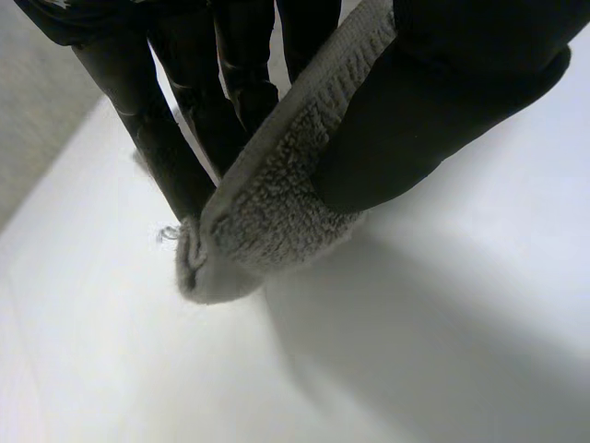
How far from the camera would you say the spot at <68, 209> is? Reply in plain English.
20.2 in from the camera.
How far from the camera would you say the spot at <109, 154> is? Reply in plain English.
20.6 in from the camera.
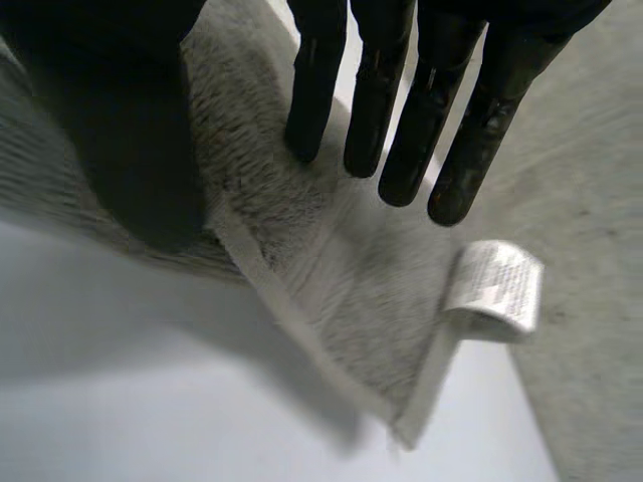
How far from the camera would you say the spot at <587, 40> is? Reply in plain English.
21.4 in from the camera.
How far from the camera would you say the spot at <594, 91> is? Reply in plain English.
20.8 in from the camera.
